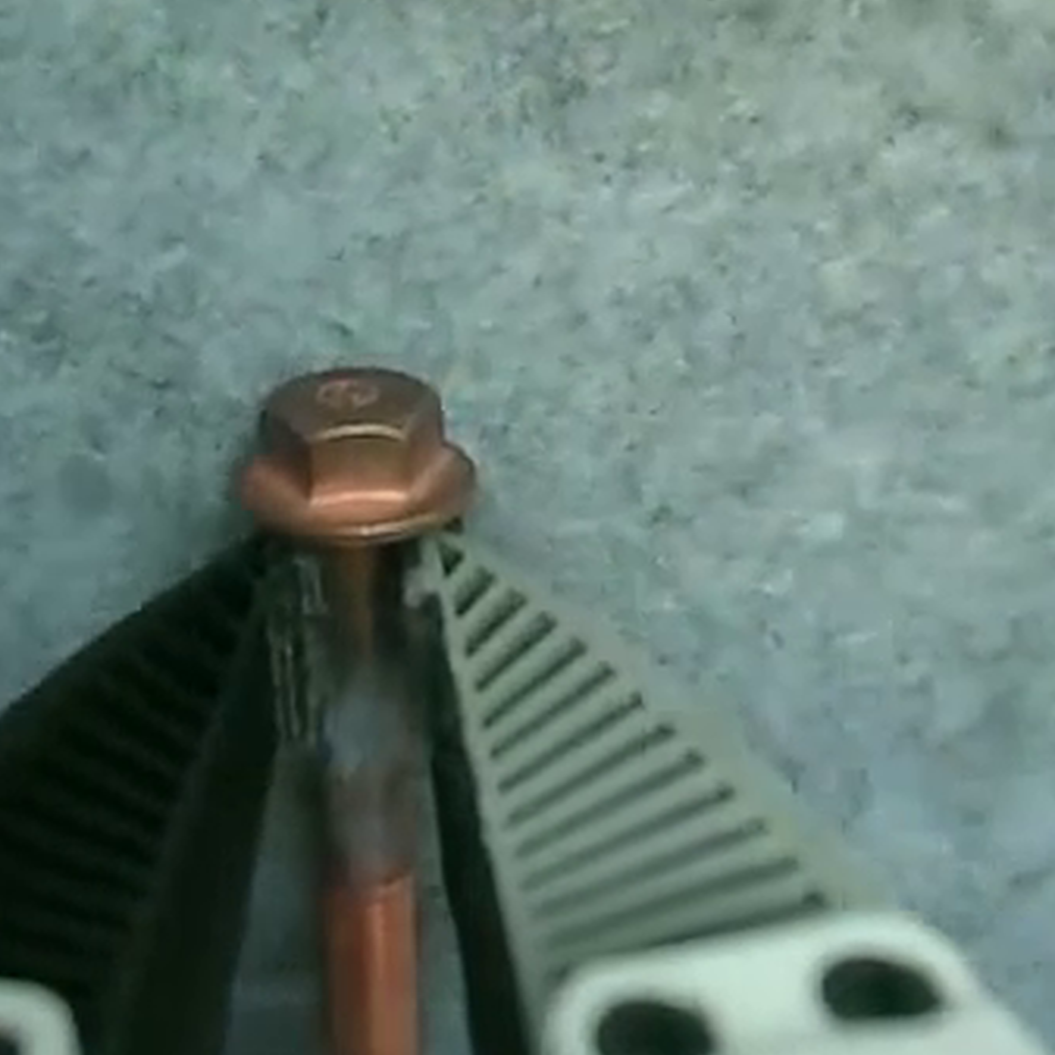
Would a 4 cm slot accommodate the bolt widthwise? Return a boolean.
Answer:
true
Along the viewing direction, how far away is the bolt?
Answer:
10.7 cm
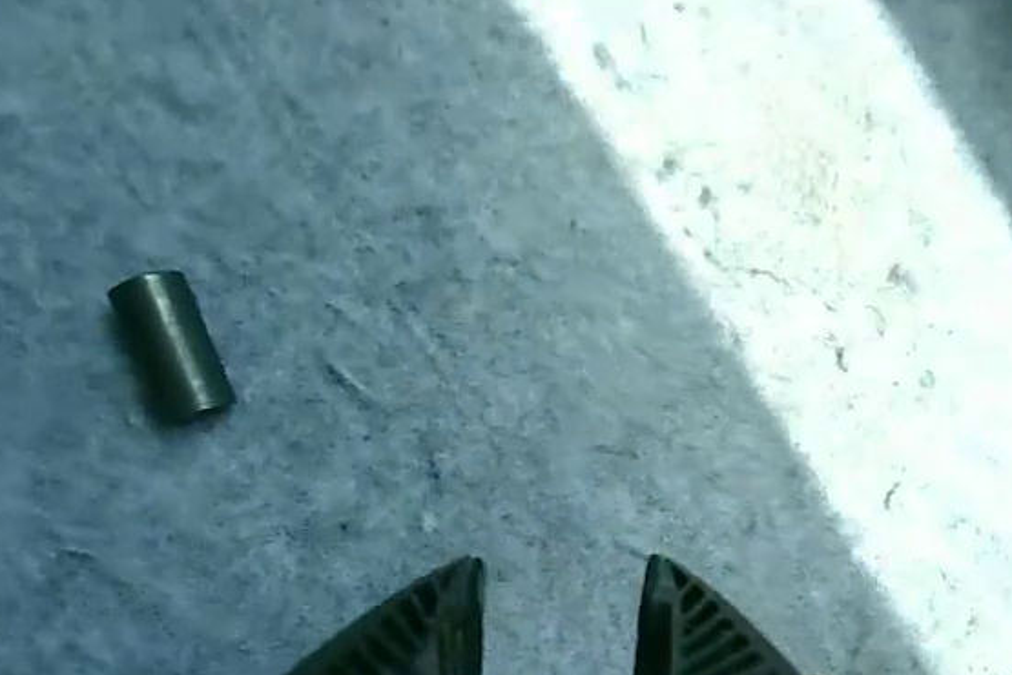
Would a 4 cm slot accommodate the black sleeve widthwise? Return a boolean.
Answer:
true
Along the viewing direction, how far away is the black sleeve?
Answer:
19.2 cm
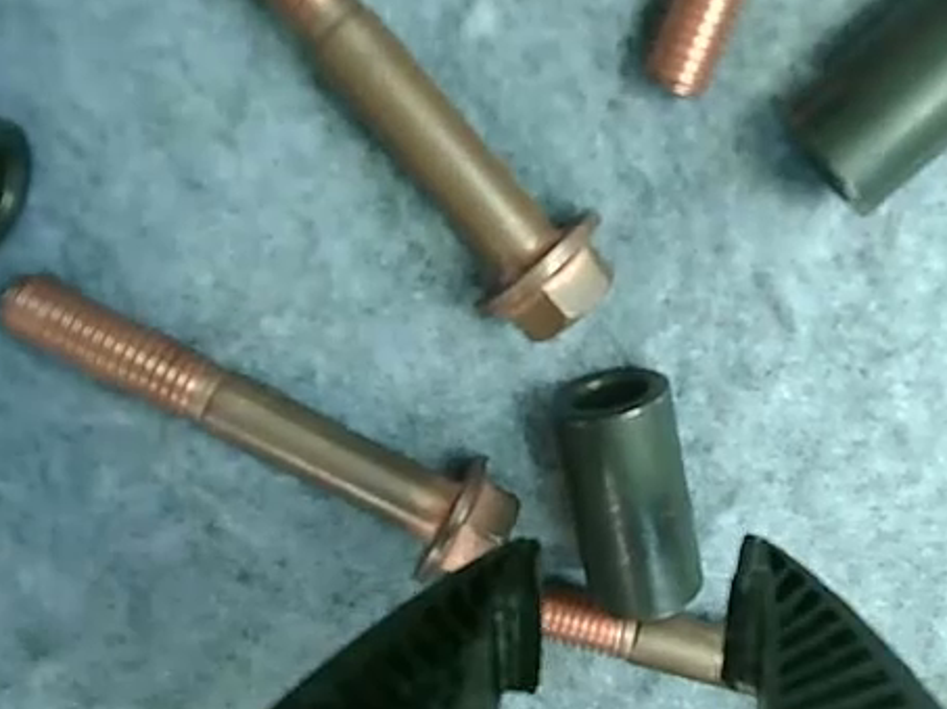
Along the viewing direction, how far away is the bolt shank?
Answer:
15.1 cm
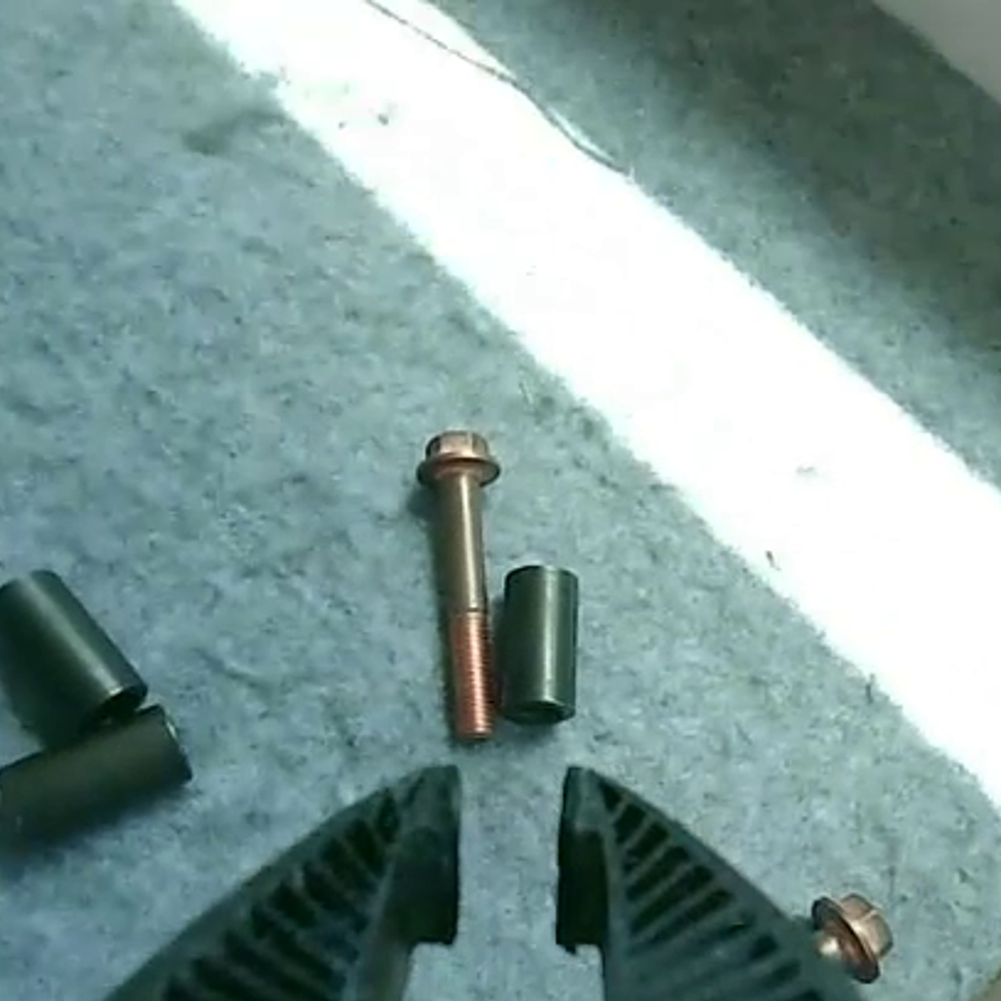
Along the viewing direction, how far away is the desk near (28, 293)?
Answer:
27.6 cm
